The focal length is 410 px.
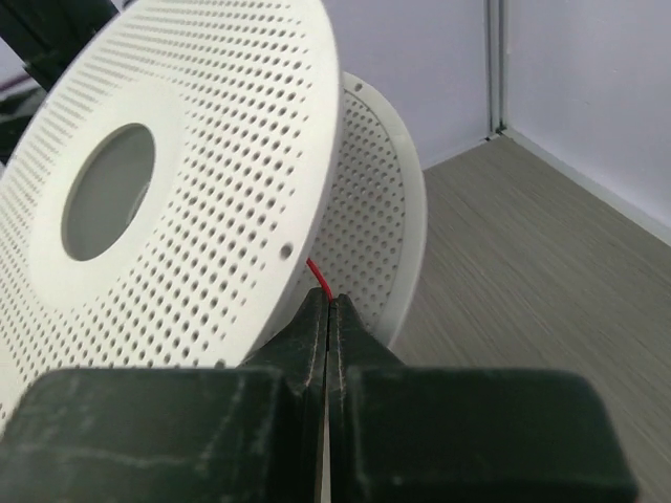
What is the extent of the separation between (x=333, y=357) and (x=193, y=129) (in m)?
0.094

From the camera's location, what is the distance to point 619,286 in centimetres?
52.8

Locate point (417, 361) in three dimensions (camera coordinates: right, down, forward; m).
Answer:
(0.105, 0.144, 0.536)

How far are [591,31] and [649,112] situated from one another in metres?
0.139

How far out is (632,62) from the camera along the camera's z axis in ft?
1.728

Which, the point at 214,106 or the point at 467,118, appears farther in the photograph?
the point at 467,118

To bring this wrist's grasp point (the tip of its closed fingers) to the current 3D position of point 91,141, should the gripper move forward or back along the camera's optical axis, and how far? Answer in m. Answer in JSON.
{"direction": "forward", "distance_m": 0.032}

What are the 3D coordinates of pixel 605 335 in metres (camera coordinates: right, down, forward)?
(0.324, 0.102, 0.490)

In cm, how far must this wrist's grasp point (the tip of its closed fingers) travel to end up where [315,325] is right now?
4.4

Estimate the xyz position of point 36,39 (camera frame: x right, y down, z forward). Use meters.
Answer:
(-0.201, -0.142, 0.272)

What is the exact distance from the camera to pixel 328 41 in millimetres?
110

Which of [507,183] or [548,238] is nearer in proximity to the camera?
[548,238]

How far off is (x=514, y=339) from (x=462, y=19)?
0.551 m

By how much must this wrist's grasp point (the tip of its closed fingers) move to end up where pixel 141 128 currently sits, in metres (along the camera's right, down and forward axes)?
(-0.077, -0.068, 0.016)

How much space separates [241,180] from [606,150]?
0.694 metres

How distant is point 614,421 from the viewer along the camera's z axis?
427 millimetres

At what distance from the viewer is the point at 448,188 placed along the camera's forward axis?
0.748 m

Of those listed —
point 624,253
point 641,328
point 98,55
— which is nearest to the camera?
point 98,55

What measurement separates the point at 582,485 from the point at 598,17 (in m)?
0.697

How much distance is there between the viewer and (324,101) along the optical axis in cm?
10.6

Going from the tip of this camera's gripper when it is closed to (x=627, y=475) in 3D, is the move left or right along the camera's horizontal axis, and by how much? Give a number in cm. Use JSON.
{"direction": "right", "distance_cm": 2.4}

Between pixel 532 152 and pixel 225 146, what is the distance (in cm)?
76.5

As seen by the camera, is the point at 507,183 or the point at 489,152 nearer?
the point at 507,183

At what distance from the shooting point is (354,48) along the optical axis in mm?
688

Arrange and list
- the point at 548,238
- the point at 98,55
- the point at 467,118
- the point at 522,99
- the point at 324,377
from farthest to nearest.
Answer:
the point at 467,118 → the point at 522,99 → the point at 548,238 → the point at 98,55 → the point at 324,377

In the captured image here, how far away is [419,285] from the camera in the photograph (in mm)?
618

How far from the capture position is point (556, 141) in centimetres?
73.2
